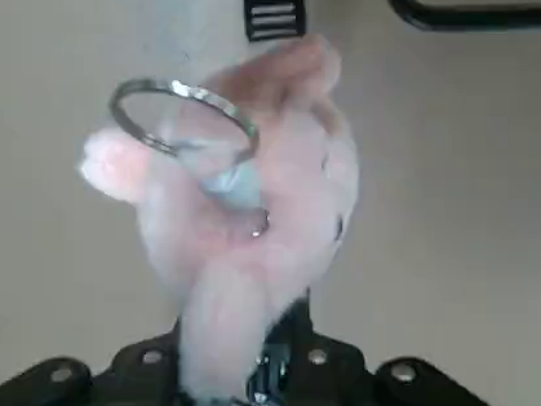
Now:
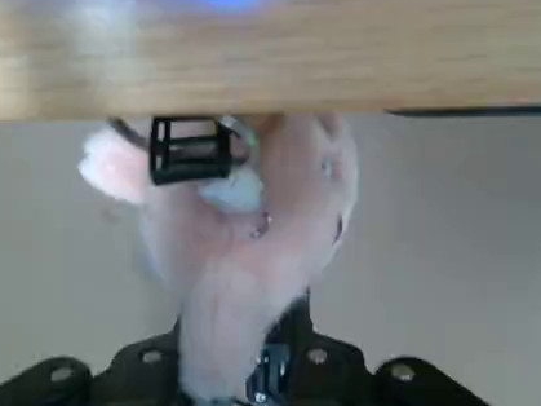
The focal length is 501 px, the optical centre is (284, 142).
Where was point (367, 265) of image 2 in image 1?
[383, 237]
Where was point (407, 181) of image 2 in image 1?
[421, 153]
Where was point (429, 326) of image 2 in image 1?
[444, 298]
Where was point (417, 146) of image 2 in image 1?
[430, 118]
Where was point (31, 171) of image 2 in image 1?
[60, 148]
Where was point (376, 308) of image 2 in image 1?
[392, 280]
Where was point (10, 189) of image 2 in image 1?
[40, 166]
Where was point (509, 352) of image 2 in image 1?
[523, 324]
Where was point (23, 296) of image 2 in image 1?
[51, 273]
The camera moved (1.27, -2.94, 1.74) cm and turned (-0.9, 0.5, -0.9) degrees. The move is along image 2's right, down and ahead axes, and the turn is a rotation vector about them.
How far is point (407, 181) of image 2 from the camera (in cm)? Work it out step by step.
In image 1: (421, 153)
Lens distortion: small
Corrected for the turn = (421, 153) rotated by (0.9, -0.5, 0.9) degrees = (416, 147)
Parallax in y = 147 - 181 = -34 px
Pixels from centre = 147 - 142 = 5 px
Depth = (focal length · move down - pixels from centre · move ahead) / parallax = (501 · (-2.94) - 5 · 1.74) / (-34) = (-1472.94 - 8.7) / (-34) = -1481.64 / (-34) = 43.6 cm
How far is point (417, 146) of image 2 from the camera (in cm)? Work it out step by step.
In image 1: (430, 118)
Lens distortion: small
Corrected for the turn = (430, 118) rotated by (0.9, -0.5, 0.9) degrees = (426, 112)
Parallax in y = 112 - 146 = -34 px
Pixels from centre = 112 - 142 = -30 px
Depth = (focal length · move down - pixels from centre · move ahead) / parallax = (501 · (-2.94) - (-30) · 1.74) / (-34) = (-1472.94 - (-52.2)) / (-34) = -1420.74 / (-34) = 41.8 cm
